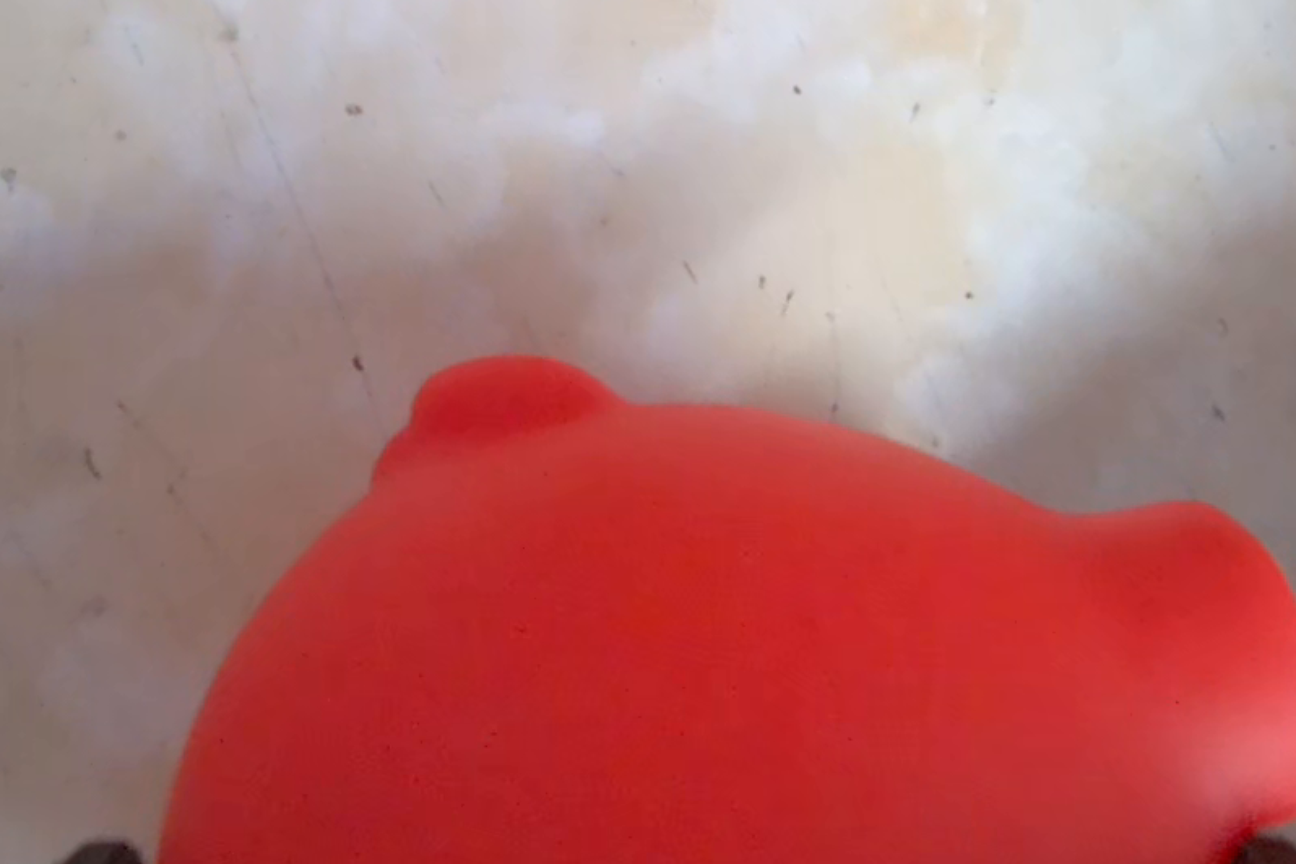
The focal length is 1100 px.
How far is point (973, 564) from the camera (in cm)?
9.2
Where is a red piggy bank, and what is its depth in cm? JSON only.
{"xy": [730, 777], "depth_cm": 7.7}
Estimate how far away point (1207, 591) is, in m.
0.096
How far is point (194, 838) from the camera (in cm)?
8.5
